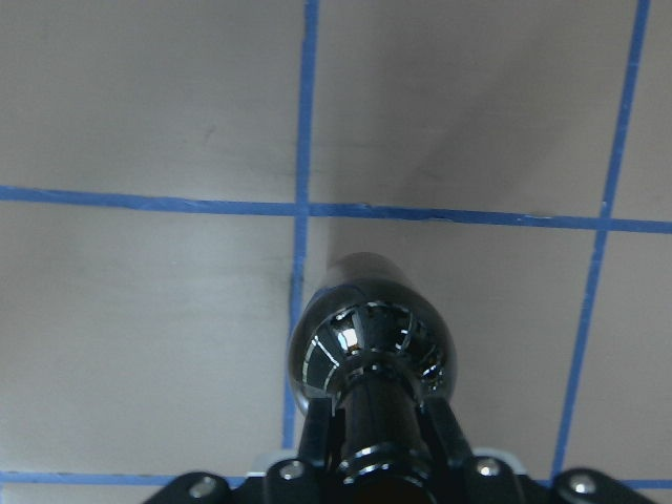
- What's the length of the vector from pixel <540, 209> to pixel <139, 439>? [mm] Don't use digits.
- Three hundred seventy-five millimetres
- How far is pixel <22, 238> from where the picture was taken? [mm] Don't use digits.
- Three hundred sixty millimetres
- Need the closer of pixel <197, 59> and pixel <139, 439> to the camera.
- Pixel <197, 59>
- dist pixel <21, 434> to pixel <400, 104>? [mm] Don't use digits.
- Four hundred millimetres
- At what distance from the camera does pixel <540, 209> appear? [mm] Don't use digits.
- Three hundred eighty-two millimetres
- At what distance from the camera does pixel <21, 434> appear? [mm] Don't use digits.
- Three hundred ninety-four millimetres
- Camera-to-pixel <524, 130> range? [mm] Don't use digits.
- Three hundred sixty-eight millimetres
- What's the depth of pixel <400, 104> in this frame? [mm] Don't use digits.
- Three hundred fifty-eight millimetres
